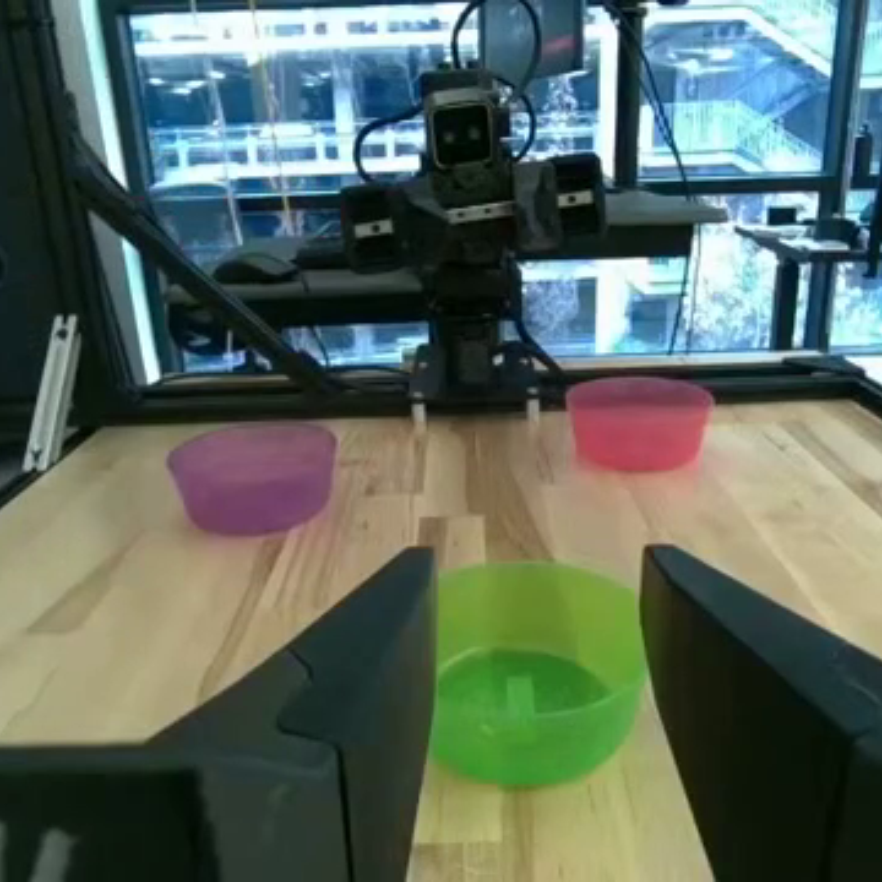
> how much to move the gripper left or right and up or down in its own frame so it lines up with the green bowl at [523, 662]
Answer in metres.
Move 0.013 m to the right and 0.184 m down.
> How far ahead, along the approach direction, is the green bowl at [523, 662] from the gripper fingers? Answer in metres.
Around 0.232 m to go.
